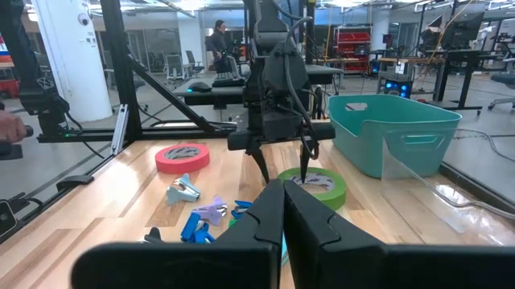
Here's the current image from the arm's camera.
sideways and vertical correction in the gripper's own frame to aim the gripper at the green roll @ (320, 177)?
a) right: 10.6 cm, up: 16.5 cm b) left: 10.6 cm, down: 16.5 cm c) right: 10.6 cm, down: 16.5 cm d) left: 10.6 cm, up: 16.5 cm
c
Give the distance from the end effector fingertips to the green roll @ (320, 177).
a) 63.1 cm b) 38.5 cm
b
